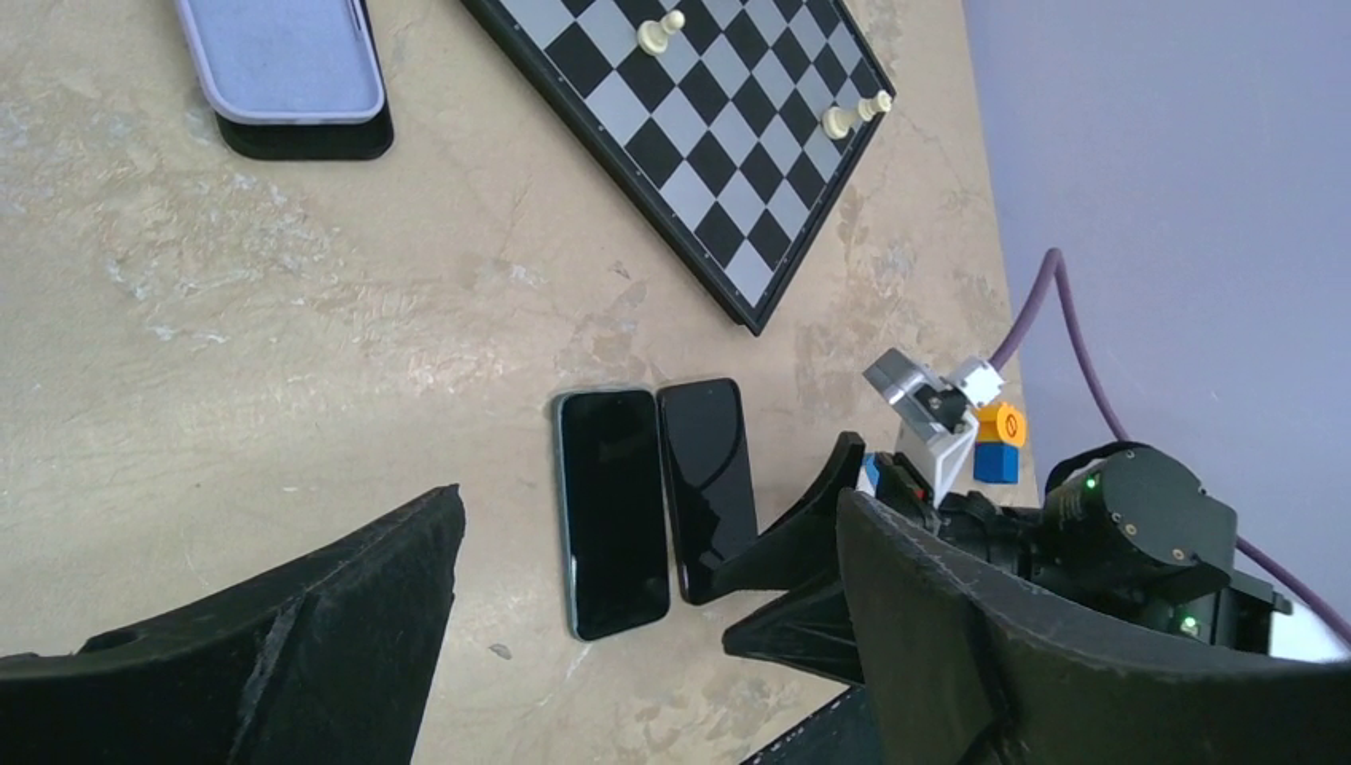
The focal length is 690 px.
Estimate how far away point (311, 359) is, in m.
0.321
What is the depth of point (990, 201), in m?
0.782
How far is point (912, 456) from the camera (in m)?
0.354
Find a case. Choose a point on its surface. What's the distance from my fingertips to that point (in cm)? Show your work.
Where the fingertips would meet: pixel (649, 501), depth ≈ 14.8 cm
Case: pixel (287, 64), depth ≈ 31.3 cm
Forward = object depth − fingertip depth = 31.3 − 14.8 = 16.5 cm
Right of the fingertips ≈ -17.6 cm
Down from the fingertips ≈ -17.4 cm
Straight-line distance = √(forward² + right² + down²) = √(16.5² + (-17.6)² + (-17.4)²) = 29.7 cm
